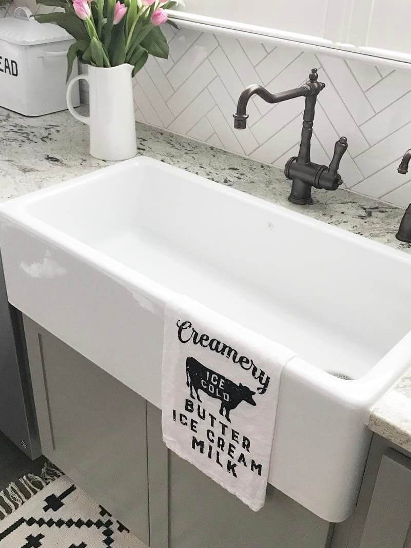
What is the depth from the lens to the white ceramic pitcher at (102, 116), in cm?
164.1
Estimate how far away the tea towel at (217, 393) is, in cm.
103.2
